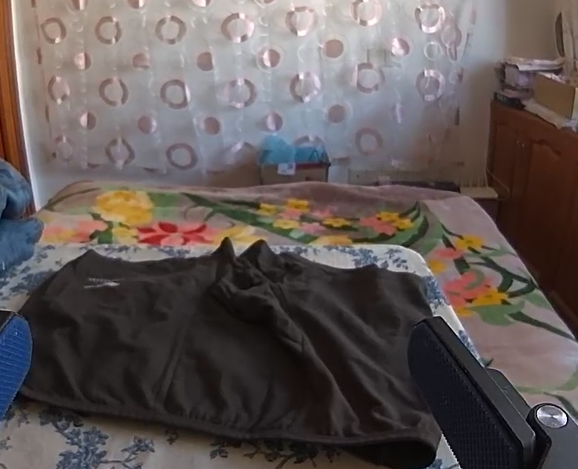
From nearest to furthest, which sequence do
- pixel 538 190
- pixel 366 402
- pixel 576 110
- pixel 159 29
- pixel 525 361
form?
pixel 366 402, pixel 525 361, pixel 576 110, pixel 538 190, pixel 159 29

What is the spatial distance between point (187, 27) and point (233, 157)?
679mm

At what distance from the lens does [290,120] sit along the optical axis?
7.117 ft

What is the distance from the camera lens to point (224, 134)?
7.178 ft

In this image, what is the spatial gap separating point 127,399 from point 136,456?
5.3cm

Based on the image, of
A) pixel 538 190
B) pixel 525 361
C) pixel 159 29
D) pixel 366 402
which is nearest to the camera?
pixel 366 402

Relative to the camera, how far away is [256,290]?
447mm

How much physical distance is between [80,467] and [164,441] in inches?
2.46

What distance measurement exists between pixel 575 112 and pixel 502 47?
729 millimetres

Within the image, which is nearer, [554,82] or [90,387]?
[90,387]

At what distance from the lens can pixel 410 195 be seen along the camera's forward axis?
1513 millimetres

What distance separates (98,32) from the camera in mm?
1969

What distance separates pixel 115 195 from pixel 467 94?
170.7cm

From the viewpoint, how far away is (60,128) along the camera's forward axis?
2164 millimetres

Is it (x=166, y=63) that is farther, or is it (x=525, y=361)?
(x=166, y=63)

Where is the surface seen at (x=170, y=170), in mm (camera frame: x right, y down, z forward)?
(-600, -322, 2259)

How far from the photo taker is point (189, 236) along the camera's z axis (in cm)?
126.7

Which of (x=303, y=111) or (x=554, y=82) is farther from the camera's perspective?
(x=303, y=111)

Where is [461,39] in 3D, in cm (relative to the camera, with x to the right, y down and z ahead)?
(86.9, -90.7, 197.0)

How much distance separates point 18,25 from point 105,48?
0.548 m

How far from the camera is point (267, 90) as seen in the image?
2.112 m

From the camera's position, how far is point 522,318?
2.832ft

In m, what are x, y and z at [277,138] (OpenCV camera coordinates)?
(-0.053, -0.469, 2.206)
